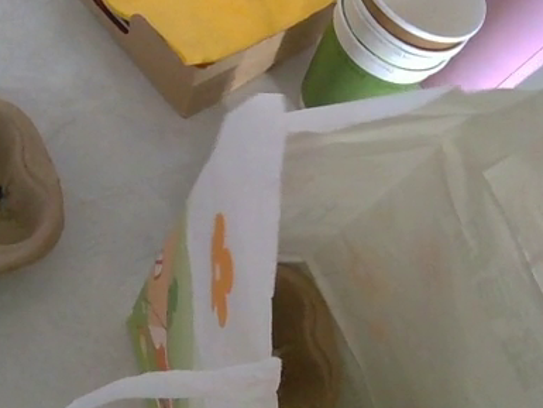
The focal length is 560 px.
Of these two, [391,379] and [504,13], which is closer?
[391,379]

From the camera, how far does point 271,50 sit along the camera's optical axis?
43.5 centimetres

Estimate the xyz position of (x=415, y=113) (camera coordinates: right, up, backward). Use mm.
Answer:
(46, 29, -180)

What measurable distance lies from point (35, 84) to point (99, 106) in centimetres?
4.5

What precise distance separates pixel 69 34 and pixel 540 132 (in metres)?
0.352

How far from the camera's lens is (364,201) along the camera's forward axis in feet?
0.863

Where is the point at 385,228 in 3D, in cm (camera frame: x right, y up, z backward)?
(5.5, -1.2, -26.5)

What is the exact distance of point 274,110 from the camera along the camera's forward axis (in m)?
0.125

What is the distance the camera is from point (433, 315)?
253mm

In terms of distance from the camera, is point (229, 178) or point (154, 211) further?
point (154, 211)

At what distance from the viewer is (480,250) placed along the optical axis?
0.717 feet

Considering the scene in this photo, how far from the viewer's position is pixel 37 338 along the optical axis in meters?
0.327

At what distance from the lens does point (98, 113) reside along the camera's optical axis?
15.79 inches

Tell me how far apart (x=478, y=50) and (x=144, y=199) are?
0.295 metres

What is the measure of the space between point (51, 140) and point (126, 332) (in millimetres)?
142

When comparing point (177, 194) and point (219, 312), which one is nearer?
point (219, 312)

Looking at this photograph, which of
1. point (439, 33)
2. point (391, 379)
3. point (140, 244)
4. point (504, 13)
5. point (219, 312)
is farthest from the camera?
point (504, 13)

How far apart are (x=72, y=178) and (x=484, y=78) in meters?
0.345

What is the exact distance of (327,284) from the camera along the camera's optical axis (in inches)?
13.22

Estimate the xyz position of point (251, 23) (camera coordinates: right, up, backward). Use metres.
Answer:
(-0.015, 0.137, -0.429)

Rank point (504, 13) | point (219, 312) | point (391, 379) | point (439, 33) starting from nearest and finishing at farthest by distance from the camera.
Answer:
point (219, 312)
point (391, 379)
point (439, 33)
point (504, 13)

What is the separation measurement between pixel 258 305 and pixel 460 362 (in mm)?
165

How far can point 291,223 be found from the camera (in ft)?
0.935
